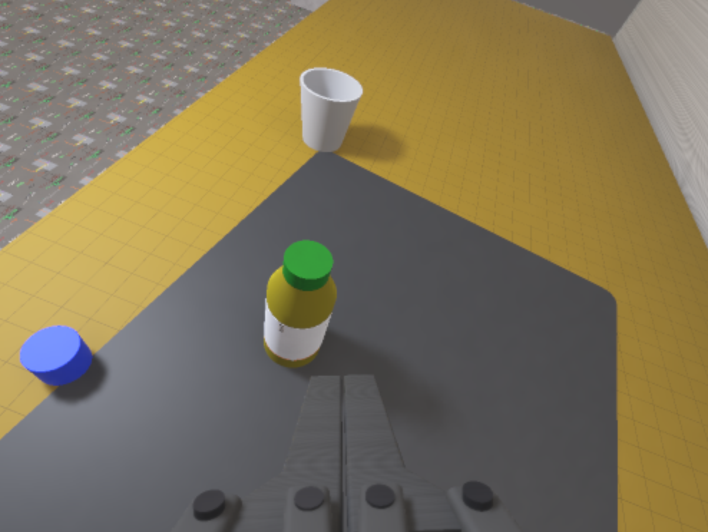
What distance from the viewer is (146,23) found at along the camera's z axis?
71.15 inches

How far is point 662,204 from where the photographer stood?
59.1 cm

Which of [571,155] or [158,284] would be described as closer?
[158,284]

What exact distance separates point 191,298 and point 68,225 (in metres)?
0.137

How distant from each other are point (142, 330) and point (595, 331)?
43.4 centimetres

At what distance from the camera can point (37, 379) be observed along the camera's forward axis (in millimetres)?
254

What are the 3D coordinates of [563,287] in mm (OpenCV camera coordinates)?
(239, 25, 424)

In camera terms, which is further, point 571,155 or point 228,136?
point 571,155

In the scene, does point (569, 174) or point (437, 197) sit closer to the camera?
point (437, 197)

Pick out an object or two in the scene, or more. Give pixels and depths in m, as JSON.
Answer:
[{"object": "cylinder", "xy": [56, 354], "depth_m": 0.242}, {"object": "cup", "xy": [324, 112], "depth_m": 0.429}, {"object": "bottle", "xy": [298, 304], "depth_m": 0.232}]

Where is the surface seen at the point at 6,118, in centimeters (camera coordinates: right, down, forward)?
(-115.6, -49.0, 122.4)

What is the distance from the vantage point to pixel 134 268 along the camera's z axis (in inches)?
12.62

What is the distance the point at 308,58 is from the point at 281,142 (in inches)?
9.96

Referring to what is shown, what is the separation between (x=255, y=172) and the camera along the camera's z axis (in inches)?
16.90

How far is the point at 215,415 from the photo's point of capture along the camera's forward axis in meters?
0.264

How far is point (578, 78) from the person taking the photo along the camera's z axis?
86.4 centimetres

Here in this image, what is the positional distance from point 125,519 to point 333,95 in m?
0.465

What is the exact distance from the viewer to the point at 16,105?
1271mm
